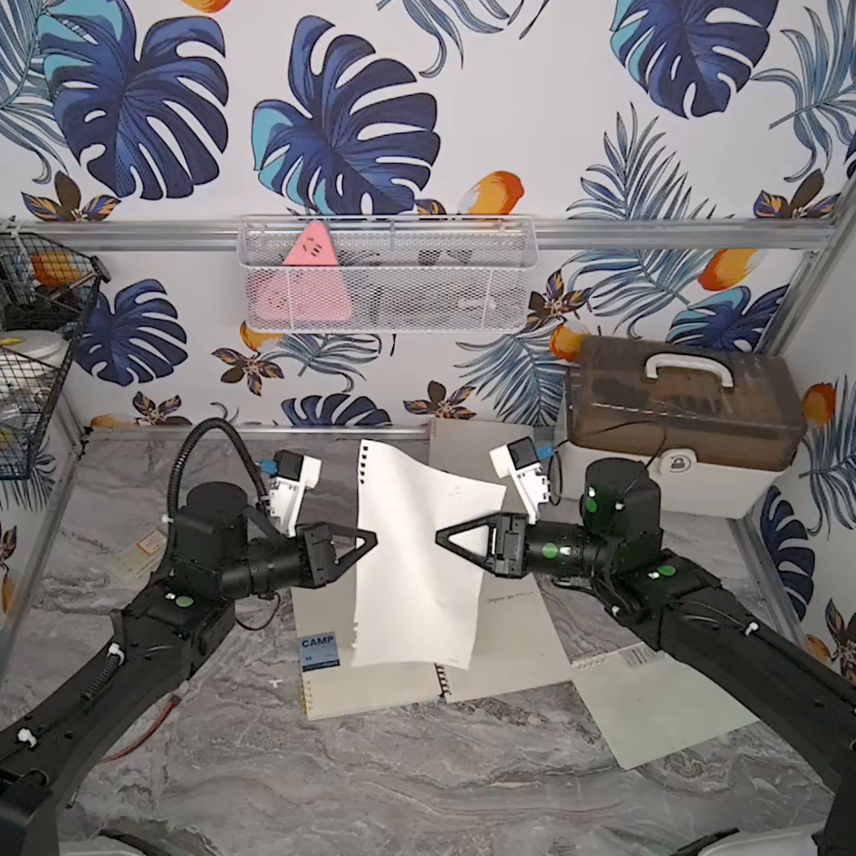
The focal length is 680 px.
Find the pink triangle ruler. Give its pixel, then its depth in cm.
(290, 293), 89.2 cm
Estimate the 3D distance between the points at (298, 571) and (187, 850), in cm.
38.7
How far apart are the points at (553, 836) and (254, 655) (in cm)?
45.2
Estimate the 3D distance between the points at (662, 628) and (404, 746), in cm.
41.4
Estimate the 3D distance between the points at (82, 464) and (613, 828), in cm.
101.9
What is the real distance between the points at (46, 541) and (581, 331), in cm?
96.0
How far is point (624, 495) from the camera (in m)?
0.610
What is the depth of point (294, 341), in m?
1.129
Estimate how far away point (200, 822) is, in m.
0.827
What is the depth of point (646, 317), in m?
1.085
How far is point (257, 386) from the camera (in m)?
1.210
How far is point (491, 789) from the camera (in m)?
0.849
